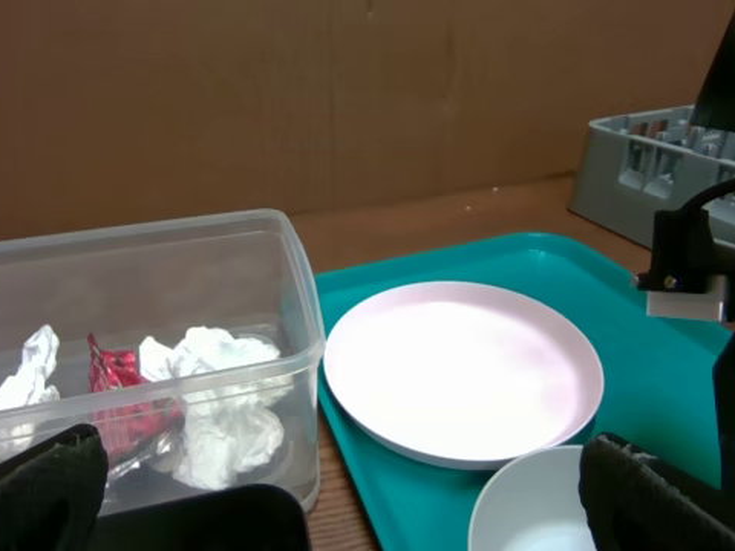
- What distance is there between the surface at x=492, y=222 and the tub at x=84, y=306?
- ~43.1 cm
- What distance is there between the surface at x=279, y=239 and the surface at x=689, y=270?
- ~24.0 cm
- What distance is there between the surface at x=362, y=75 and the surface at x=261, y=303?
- ~31.2 cm
